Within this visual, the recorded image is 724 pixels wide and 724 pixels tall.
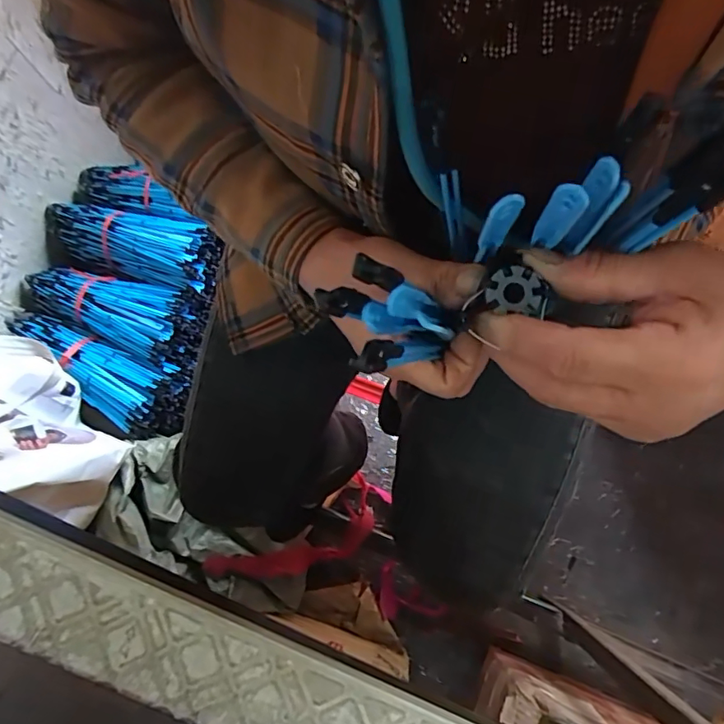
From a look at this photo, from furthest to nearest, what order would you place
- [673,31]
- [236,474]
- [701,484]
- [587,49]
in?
[701,484]
[236,474]
[587,49]
[673,31]

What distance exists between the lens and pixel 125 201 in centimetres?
92.5

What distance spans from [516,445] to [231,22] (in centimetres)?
35.8

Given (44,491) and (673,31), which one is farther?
(44,491)

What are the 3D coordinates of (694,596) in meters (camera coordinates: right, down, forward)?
(0.593, 0.418, 0.931)

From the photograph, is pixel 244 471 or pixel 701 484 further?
pixel 701 484

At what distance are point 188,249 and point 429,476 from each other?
0.58 metres

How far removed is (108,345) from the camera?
90.8cm

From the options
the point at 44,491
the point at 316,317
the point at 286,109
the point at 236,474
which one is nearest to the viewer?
the point at 286,109

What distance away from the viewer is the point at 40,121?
83.1cm

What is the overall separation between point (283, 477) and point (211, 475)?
0.218 ft

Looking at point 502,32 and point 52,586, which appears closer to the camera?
point 502,32

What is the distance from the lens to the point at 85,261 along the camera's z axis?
946 mm

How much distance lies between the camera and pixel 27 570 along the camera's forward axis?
0.835ft

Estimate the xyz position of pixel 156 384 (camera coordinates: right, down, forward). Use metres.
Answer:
(-0.339, 0.037, 0.865)

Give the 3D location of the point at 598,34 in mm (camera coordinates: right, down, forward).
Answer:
(85, -118, 188)

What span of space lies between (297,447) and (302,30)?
36.1 cm

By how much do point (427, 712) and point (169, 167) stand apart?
12.31 inches

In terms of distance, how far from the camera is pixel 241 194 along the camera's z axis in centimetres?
29.3

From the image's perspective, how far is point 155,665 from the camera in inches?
9.59

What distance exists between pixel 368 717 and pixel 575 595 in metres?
0.82

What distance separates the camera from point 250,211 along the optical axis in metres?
0.29

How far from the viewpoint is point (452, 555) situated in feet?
1.39
